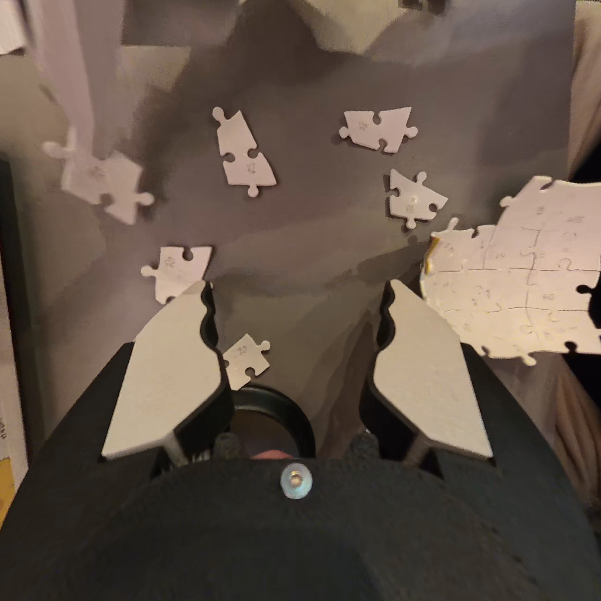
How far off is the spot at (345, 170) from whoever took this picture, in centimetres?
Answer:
Approx. 15.3 centimetres.
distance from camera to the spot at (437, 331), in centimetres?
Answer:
Approx. 9.1 centimetres.
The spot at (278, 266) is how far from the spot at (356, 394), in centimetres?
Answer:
Approx. 9.4 centimetres.
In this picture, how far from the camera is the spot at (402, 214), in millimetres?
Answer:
Approx. 159 millimetres.
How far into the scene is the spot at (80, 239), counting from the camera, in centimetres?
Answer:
Approx. 13.2 centimetres.
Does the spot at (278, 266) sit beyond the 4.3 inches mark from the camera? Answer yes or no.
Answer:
Yes.
